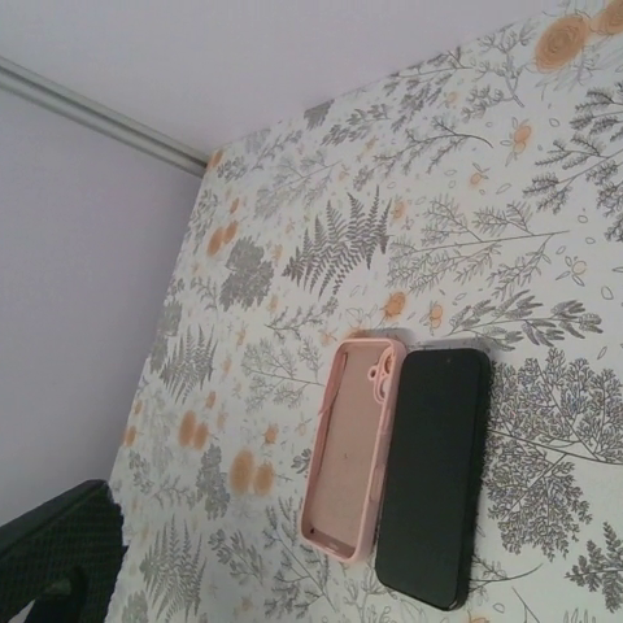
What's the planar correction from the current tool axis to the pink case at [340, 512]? left by 4.3 cm and down by 22.1 cm
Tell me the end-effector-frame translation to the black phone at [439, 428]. right by 2.2 cm, down by 13.6 cm and forward by 20.6 cm
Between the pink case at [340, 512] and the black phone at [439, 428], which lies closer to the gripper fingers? the black phone
